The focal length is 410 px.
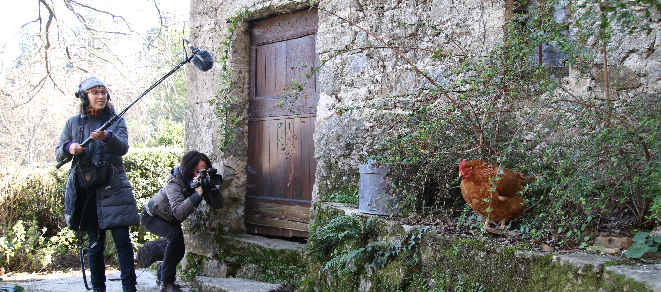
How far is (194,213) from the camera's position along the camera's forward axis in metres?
4.30

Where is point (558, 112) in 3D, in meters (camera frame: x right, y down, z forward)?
(1.34, -0.20, 2.42)

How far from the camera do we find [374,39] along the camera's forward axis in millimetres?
3334

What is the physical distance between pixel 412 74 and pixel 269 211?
199 centimetres

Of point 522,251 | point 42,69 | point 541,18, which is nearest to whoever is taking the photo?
point 522,251

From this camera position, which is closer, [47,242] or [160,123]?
[47,242]

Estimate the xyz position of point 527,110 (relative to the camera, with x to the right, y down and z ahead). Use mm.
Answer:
(1271, -229, 2666)

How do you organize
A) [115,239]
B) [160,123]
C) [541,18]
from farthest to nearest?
[160,123] > [115,239] > [541,18]

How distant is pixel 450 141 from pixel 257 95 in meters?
2.24

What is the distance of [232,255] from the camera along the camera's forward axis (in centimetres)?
406

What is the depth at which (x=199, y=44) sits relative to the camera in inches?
173

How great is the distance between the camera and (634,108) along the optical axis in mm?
2139

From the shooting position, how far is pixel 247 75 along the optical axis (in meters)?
4.24

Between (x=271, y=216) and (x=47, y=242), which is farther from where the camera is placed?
(x=47, y=242)

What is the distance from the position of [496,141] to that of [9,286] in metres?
2.98

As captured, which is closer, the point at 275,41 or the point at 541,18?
the point at 541,18

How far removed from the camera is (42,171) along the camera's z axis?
5699 mm

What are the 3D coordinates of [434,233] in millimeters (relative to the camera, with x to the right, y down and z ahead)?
(552, 464, 2193)

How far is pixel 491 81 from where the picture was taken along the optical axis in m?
2.41

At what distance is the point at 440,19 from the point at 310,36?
129cm

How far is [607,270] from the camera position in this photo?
1.49 meters

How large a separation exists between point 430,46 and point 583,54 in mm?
1014

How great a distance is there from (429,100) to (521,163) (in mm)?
695
